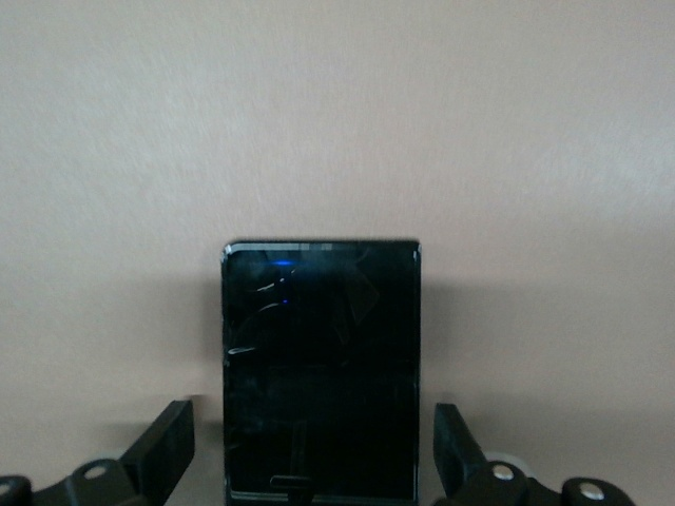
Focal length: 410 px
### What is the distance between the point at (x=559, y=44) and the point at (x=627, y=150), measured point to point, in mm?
about 51 mm

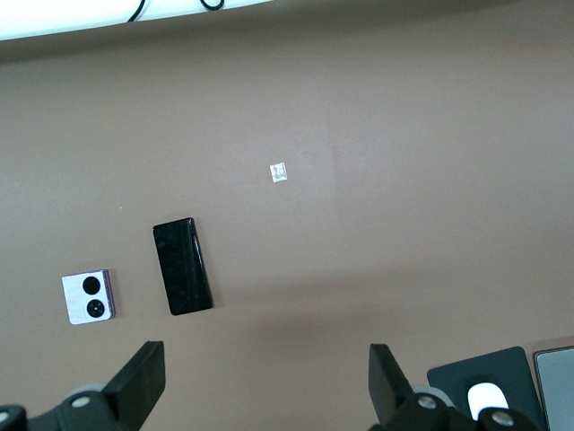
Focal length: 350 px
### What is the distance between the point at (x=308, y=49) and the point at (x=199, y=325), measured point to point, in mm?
about 497 mm

